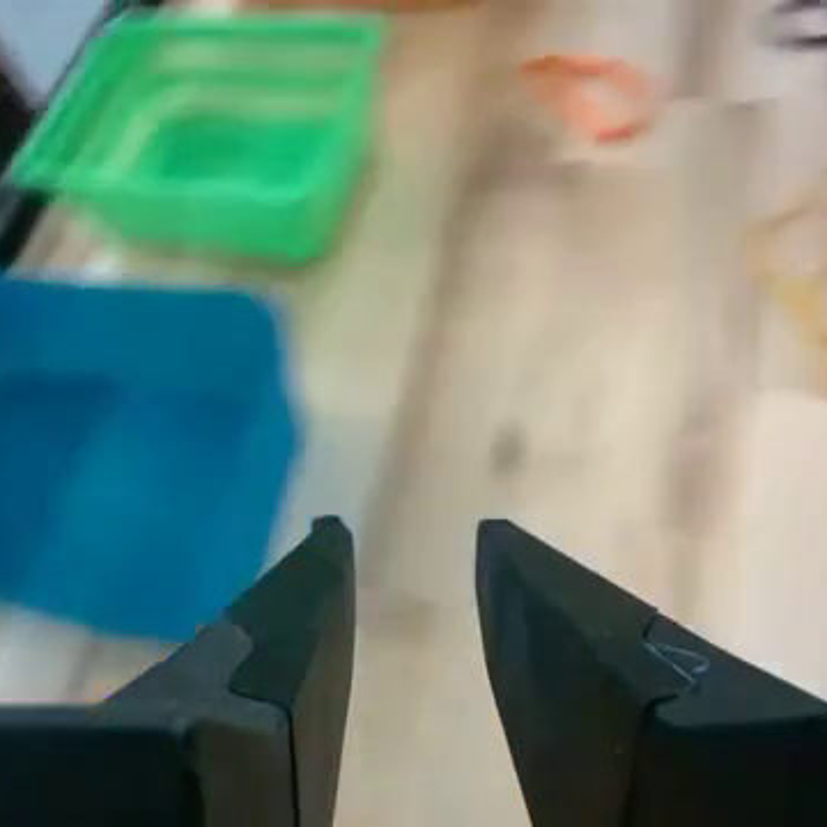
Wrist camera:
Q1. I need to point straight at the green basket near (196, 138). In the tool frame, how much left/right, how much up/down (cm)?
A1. 9.6 centimeters left, then 6.2 centimeters up

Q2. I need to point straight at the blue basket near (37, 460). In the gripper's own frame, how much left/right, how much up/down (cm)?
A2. 15.1 centimeters left, then 7.6 centimeters down

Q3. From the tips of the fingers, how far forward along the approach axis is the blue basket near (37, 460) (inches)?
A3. About 8.3 inches

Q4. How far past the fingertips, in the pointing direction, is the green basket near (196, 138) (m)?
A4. About 0.341 meters

